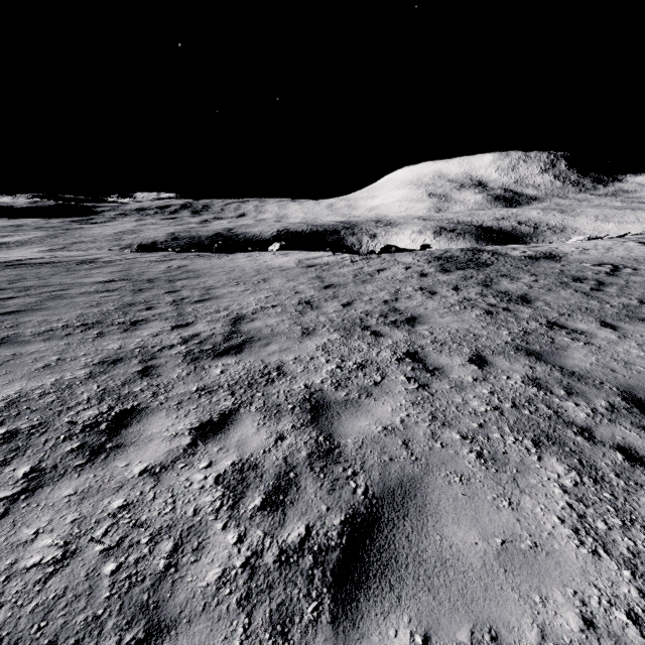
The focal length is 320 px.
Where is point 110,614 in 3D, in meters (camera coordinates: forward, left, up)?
(1.73, 1.14, -1.56)

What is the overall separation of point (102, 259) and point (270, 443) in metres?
20.2

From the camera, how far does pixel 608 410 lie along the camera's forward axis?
3.85 meters

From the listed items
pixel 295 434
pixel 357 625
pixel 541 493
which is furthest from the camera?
pixel 295 434

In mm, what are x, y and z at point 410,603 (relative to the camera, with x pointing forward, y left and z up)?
(1800, -492, -1566)

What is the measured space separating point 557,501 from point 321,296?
7.56m

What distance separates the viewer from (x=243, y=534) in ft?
7.20

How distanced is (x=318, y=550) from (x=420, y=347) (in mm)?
4210

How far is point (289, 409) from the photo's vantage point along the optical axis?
375 centimetres

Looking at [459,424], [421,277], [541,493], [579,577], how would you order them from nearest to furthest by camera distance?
[579,577], [541,493], [459,424], [421,277]

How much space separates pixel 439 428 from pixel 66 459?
359 cm

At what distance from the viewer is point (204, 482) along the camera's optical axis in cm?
265

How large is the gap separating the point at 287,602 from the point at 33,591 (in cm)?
145

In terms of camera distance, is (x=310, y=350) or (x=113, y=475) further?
(x=310, y=350)

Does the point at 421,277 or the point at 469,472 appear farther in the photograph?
the point at 421,277

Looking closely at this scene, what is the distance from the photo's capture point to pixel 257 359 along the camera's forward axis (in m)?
5.23

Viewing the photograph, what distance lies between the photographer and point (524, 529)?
7.43 feet

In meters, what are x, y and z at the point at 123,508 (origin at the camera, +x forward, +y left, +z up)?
(2.39, 1.47, -1.38)

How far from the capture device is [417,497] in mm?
2529

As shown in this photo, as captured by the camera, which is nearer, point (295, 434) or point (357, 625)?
point (357, 625)

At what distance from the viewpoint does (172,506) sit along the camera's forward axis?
2.41 metres

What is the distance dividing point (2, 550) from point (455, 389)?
14.5 ft

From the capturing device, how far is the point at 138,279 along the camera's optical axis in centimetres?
1215
